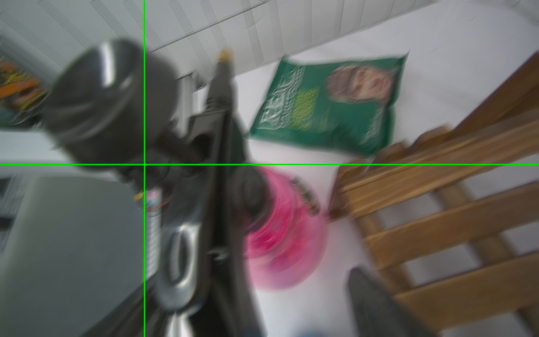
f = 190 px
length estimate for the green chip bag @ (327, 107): 0.240 m
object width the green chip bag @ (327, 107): 0.160 m
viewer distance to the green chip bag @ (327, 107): 0.329 m
